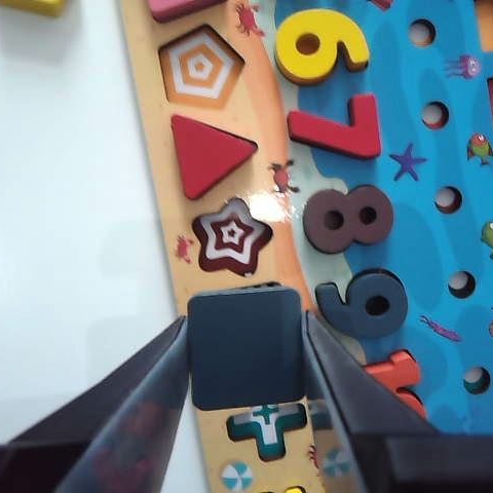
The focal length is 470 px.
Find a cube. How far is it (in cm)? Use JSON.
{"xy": [245, 346], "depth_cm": 11.4}
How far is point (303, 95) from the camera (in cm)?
21.2
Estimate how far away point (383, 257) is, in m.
0.215
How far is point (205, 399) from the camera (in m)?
0.114
